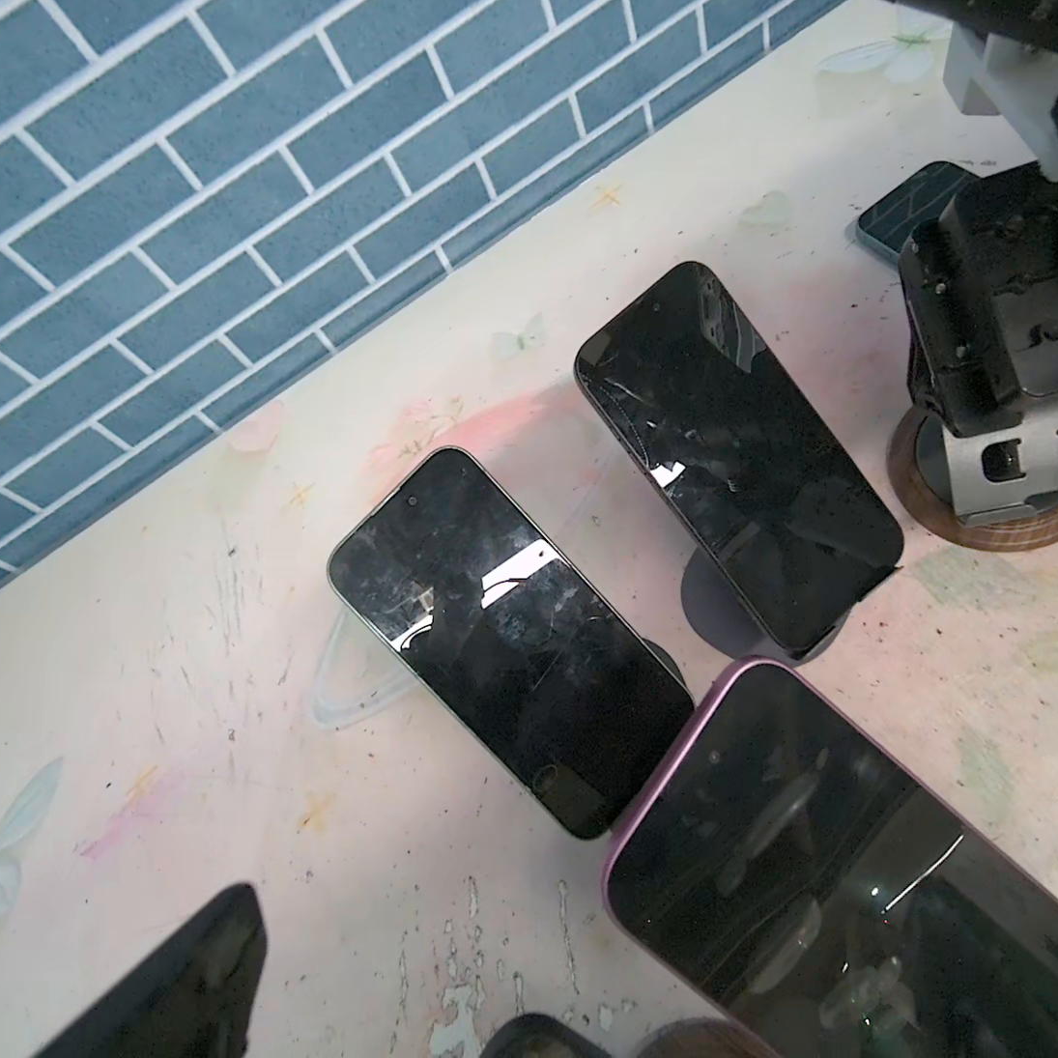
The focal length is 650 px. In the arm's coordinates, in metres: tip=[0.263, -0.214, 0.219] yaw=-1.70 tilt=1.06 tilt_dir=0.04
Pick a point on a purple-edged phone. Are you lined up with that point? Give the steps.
Purple-edged phone: pixel (800, 878)
Spot straight below the gripper: (659, 934)
Error right in the picture ≈ 0.033 m
Error up in the picture ≈ 0.010 m
Picture right, in the arm's axes = (cos(yaw), sin(yaw)) = (cos(-1.70), sin(-1.70)) = (-0.129, -0.992)
Picture up, in the arm's axes = (-sin(yaw), cos(yaw)) = (0.992, -0.129)
Move = error right × picture right + error up × picture up = 0.033 × (-0.129, -0.992) + 0.010 × (0.992, -0.129) = (0.006, -0.034) m
New position = tip + move = (0.263, -0.214) + (0.006, -0.034) = (0.269, -0.248) m
Length of the move = √(0.006² + (-0.034)²) = 0.035 m
Lined up (within 0.02 m)? 0.035 ≥ 0.02, so no
